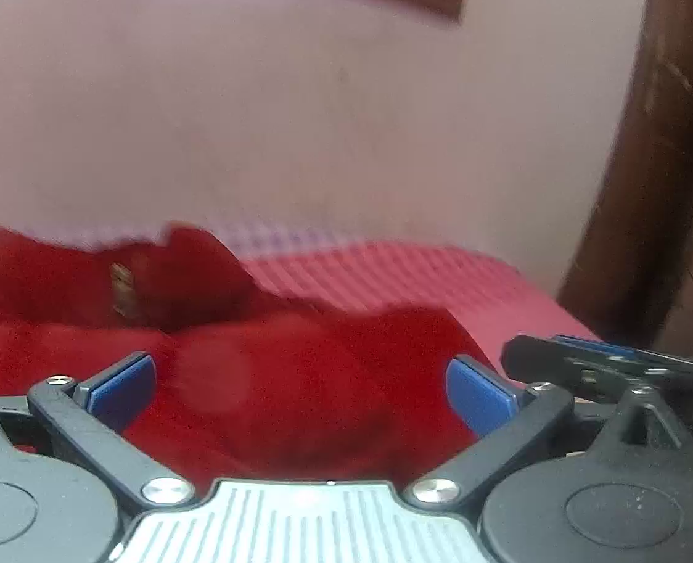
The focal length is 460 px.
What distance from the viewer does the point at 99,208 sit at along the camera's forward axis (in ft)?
1.517

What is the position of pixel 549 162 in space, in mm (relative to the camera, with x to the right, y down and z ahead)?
(369, -209, 767)

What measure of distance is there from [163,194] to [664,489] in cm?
51.9

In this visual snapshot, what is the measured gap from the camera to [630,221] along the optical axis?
1.027 meters

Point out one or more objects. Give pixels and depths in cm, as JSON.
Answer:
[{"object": "red jacket", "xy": [309, 392], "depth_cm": 24.2}]

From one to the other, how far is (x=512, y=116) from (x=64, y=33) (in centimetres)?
63.3

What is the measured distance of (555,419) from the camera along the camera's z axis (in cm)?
8.3

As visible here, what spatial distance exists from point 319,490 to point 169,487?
2.3 centimetres

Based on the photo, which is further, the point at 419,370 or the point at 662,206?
the point at 662,206

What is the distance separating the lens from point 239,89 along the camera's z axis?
1.543 ft

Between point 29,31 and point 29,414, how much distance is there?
45.9 centimetres

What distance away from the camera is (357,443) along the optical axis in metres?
0.230

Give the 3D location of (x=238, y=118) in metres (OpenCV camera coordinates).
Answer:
(-0.117, -0.181, 0.485)

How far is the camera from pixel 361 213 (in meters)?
0.613

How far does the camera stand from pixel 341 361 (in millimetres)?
271

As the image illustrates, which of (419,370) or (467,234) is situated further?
(467,234)

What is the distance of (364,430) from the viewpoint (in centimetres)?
23.7
